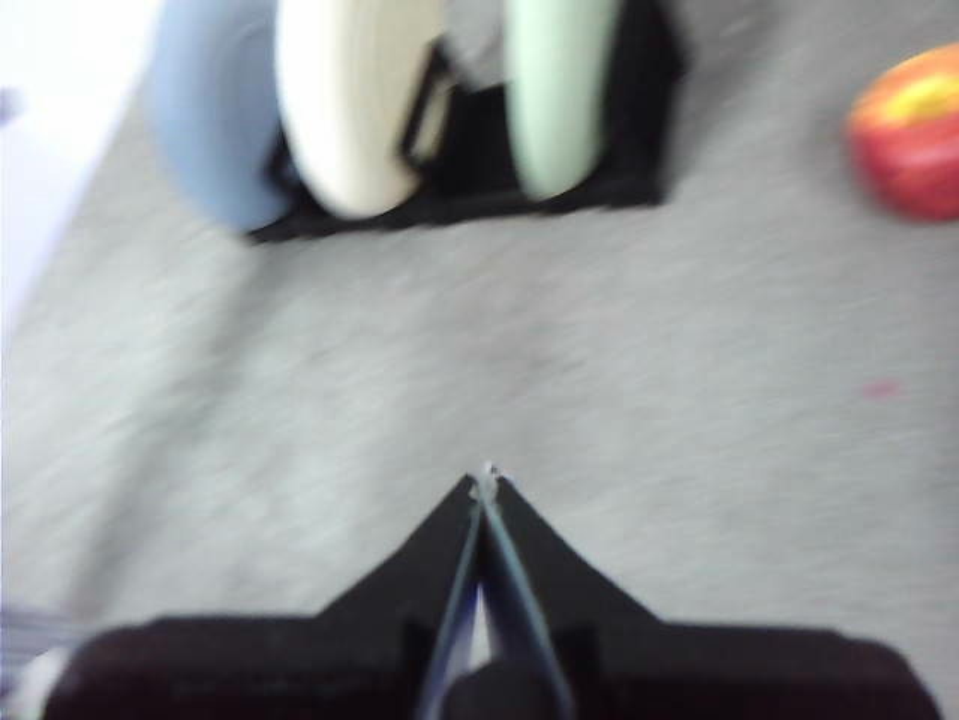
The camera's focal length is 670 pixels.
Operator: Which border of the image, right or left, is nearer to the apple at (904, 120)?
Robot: right
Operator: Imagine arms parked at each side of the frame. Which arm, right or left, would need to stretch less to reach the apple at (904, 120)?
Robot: right
